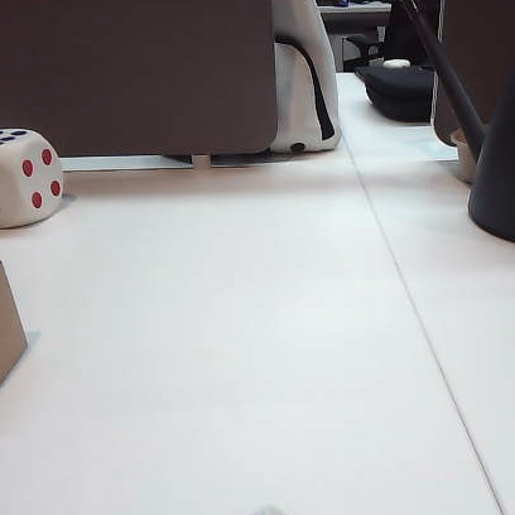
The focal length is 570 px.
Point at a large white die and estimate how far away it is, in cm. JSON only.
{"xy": [4, 178], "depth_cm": 54.7}
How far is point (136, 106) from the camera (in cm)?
69.5
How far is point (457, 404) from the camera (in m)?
0.343
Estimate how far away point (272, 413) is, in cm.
33.7
